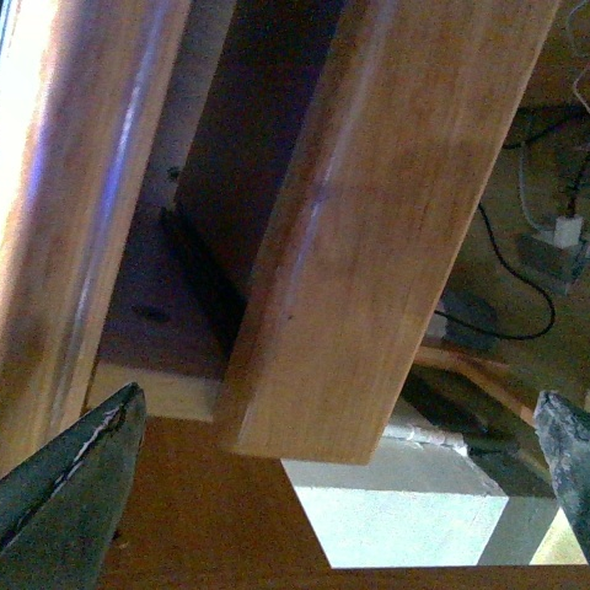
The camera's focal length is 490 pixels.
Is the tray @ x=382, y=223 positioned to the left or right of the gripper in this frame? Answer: right
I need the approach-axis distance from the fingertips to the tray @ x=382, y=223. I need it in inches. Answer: 1.5 inches
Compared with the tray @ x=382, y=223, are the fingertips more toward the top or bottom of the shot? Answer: bottom
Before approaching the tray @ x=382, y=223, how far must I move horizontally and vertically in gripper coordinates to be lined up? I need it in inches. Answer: 0.5 inches right, 1.0 inches up
